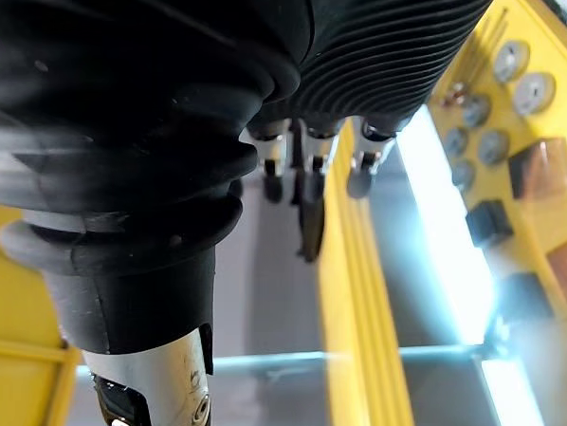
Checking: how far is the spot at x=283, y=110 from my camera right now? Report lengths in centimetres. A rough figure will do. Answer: 10 cm from the camera.
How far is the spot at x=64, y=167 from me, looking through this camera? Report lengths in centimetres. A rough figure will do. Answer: 5 cm, roughly.
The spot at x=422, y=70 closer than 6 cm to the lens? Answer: No
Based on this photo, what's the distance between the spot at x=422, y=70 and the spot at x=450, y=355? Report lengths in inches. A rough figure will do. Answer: That's roughly 44 in.
